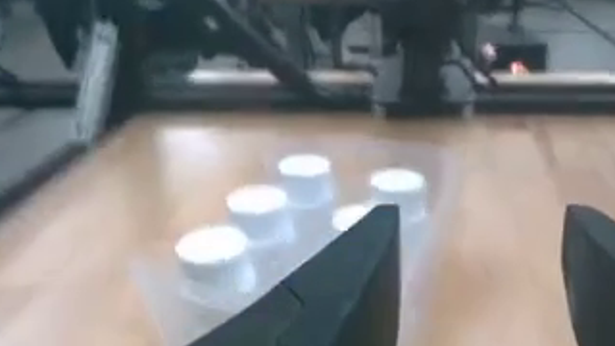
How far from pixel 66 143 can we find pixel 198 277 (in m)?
0.437

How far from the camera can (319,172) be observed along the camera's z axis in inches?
16.65

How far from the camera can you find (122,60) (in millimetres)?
790

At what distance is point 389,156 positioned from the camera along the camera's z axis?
0.640 meters

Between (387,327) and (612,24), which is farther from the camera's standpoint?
(612,24)

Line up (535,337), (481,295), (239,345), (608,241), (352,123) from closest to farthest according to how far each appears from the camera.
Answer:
(239,345) → (608,241) → (535,337) → (481,295) → (352,123)

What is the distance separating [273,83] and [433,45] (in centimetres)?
21.6

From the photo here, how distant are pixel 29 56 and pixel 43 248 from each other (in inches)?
20.76

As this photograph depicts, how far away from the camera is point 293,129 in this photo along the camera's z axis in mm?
732

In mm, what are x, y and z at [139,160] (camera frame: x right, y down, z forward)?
(-166, -14, 675)

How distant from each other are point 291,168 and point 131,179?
0.255 metres

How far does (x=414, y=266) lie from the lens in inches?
17.88

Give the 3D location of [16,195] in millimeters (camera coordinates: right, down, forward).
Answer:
(-254, 19, 612)

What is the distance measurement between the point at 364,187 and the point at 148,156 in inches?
9.51

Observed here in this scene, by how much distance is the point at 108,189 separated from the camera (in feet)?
2.016

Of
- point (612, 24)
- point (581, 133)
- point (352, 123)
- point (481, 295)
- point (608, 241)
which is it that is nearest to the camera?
point (608, 241)

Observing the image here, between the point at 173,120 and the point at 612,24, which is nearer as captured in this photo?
the point at 173,120

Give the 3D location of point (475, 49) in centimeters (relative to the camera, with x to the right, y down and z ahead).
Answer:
(20.4, -15.1, 73.0)

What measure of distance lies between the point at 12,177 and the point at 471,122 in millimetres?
478

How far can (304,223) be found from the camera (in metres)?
0.413

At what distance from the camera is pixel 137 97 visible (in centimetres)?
81.2

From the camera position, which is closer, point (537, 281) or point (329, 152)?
point (537, 281)

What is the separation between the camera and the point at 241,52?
777mm
